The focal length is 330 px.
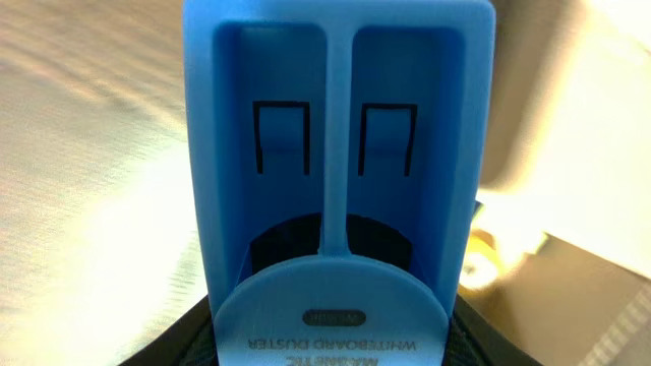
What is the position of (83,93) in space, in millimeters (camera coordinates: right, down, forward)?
(-158, -58, 212)

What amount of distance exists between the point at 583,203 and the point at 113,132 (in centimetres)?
42.5

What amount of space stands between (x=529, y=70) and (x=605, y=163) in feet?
0.459

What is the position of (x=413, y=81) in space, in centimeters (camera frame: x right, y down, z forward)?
(1.7, -2.0, 6.6)

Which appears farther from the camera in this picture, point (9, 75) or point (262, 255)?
point (9, 75)

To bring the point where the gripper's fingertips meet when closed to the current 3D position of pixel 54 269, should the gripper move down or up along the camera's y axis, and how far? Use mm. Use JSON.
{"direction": "down", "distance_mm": 33}

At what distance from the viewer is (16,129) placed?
0.212m

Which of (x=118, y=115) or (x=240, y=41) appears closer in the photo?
(x=240, y=41)

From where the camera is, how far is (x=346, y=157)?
0.060 metres

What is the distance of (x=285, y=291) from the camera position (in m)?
0.065

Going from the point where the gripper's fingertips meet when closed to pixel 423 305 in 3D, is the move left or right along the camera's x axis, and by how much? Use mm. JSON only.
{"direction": "right", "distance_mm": 20}

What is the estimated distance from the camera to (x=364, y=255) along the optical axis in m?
0.072

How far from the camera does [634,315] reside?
233 millimetres

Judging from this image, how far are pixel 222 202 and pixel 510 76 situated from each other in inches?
10.95

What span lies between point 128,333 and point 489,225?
1.110 ft

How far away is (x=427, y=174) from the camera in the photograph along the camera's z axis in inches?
2.78

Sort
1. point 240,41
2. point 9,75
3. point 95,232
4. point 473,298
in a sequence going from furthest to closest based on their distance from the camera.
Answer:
point 473,298 > point 95,232 > point 9,75 > point 240,41

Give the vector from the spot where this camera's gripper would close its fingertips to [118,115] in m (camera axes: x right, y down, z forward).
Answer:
(-0.140, -0.079, 0.125)

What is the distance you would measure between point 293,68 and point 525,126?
28.5cm

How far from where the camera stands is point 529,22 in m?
0.253

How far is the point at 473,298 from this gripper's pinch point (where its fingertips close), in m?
0.298

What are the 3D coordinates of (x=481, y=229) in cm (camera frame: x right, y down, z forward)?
(14.4, 4.3, 30.8)

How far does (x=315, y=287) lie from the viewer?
0.065 m

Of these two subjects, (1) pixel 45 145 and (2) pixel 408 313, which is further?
(1) pixel 45 145

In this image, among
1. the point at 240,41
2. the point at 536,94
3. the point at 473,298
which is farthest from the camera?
the point at 473,298

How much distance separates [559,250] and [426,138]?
0.295 metres

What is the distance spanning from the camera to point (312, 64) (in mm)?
65
